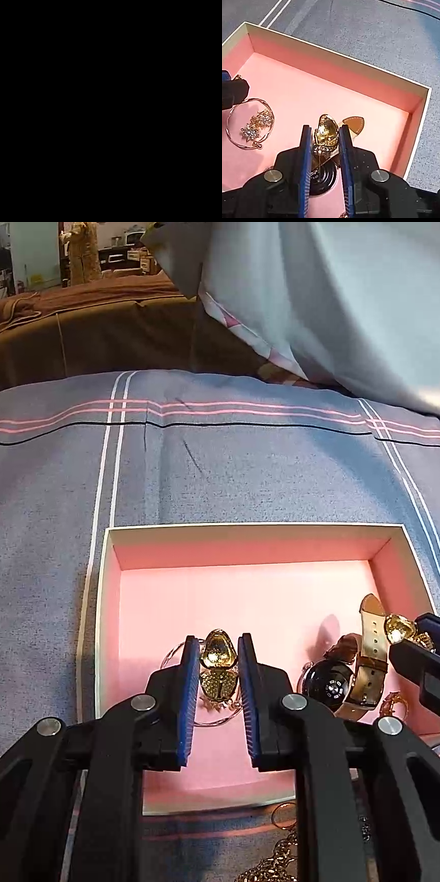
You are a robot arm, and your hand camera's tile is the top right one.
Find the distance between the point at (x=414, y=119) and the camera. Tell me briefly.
20.1 cm or so.

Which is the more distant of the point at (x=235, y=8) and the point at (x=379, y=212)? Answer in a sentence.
It would be the point at (x=235, y=8).

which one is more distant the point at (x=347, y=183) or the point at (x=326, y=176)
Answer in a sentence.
The point at (x=326, y=176) sits farther back.

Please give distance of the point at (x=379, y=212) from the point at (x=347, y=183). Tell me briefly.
Around 1.7 cm.

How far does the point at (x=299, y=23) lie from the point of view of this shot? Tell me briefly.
28.1 cm or so.

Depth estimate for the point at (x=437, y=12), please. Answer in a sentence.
It's 28.6 cm away.

